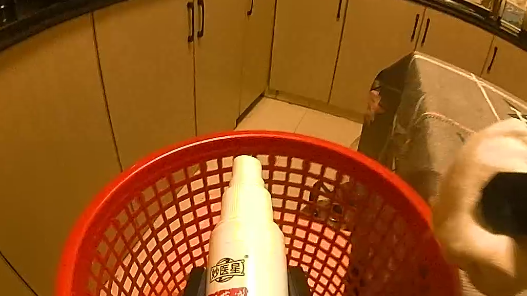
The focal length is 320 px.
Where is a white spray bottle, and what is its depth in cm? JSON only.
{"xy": [246, 273], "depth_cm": 10.1}
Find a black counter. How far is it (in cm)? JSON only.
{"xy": [55, 7], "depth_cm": 40.1}
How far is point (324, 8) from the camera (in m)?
1.280
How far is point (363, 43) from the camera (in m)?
1.316
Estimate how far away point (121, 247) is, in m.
0.187
